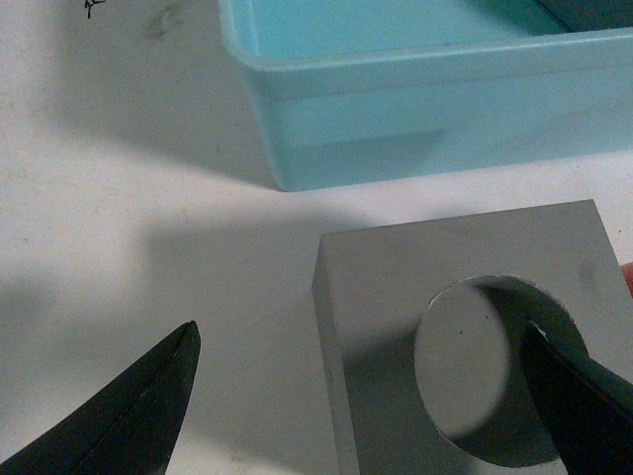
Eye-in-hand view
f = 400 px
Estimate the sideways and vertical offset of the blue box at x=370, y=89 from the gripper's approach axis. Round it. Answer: 1 cm to the right and 5 cm up
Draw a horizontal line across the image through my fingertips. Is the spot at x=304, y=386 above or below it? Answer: below
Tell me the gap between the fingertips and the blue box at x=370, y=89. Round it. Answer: 7 cm
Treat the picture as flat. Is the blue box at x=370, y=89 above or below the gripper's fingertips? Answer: above
